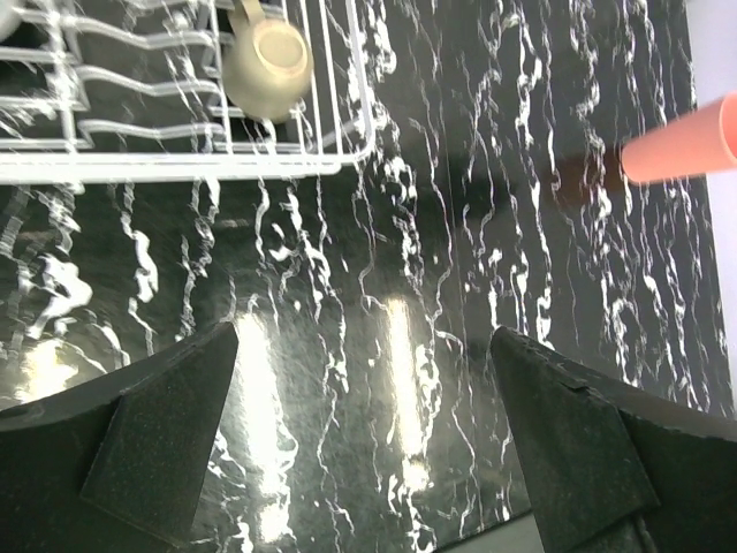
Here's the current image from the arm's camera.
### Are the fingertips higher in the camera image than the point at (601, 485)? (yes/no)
yes

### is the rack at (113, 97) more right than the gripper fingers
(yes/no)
no

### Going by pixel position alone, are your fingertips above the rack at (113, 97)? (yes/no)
no

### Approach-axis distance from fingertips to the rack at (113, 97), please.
24.5 cm

